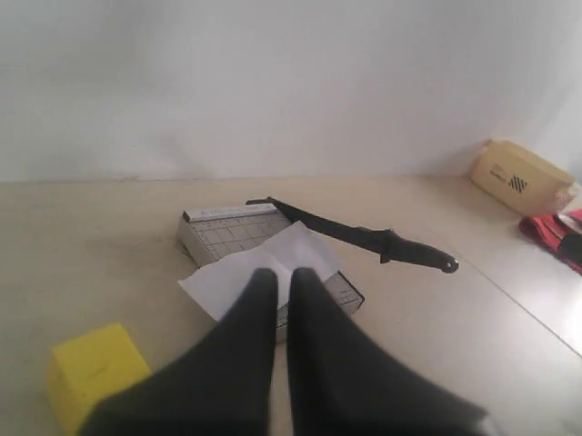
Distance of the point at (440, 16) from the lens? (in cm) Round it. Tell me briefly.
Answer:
Close to 88 cm.
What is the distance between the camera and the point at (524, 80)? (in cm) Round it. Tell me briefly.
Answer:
The camera is 123 cm from the point at (524, 80).
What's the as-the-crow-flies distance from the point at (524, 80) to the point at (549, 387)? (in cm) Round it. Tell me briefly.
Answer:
Best guess: 88 cm.
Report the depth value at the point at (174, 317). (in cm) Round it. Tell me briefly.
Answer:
Estimated at 52 cm.
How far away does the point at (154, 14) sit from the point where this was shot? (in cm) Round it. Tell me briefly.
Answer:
I'd estimate 58 cm.
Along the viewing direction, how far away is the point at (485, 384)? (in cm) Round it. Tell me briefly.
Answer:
It's roughly 61 cm from the lens.
